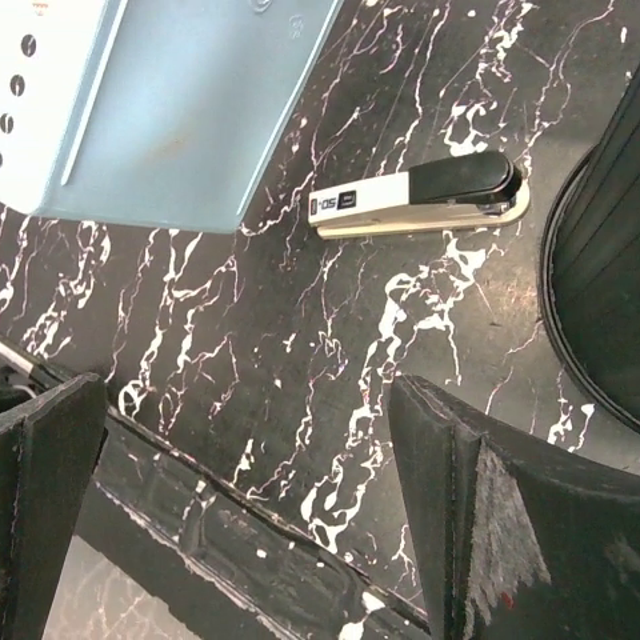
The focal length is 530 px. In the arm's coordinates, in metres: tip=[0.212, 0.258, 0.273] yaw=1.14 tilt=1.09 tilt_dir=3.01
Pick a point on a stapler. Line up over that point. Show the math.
Stapler: pixel (479, 190)
Where the gripper would land: (428, 390)
Gap right in the image ≈ 0.046 m
Gap up in the image ≈ 0.119 m
Image right, in the arm's axes = (cos(yaw), sin(yaw)) = (cos(1.14), sin(1.14)) = (0.418, 0.909)
Image up, in the arm's axes = (-sin(yaw), cos(yaw)) = (-0.909, 0.418)
Move = gap right * image right + gap up * image up = 0.046 * (0.418, 0.909) + 0.119 * (-0.909, 0.418) = (-0.089, 0.092) m
Target = tip + move = (0.212, 0.258) + (-0.089, 0.092) = (0.123, 0.350) m
Length of the move = sqrt((-0.089)^2 + 0.092^2) = 0.128 m
Lined up before the move (within 0.02 m)? 0.128 >= 0.02, so no
